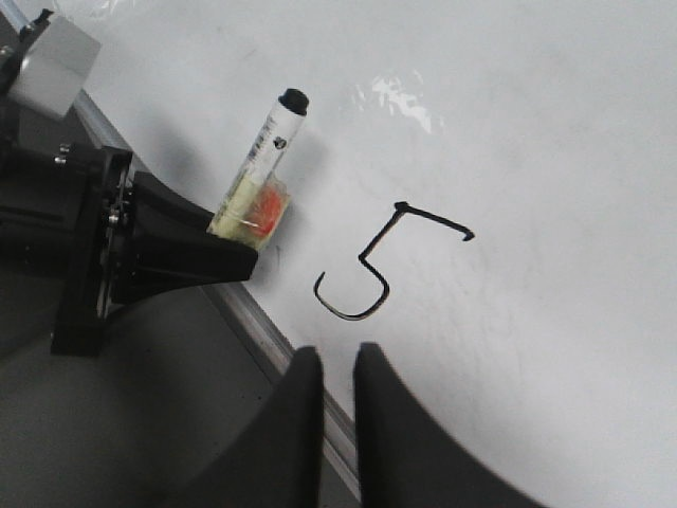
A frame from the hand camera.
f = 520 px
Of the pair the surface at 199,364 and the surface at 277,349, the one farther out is the surface at 199,364.
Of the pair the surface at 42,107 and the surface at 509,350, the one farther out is the surface at 509,350.
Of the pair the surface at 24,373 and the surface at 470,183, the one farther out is the surface at 24,373.
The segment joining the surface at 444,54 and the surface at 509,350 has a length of 6.1 inches.
